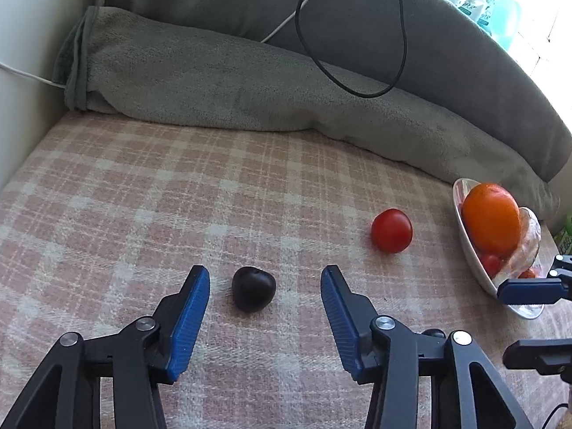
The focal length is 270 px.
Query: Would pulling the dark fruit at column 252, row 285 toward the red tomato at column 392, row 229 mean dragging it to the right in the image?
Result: yes
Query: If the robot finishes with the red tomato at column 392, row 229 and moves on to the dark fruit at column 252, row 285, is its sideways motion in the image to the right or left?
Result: left
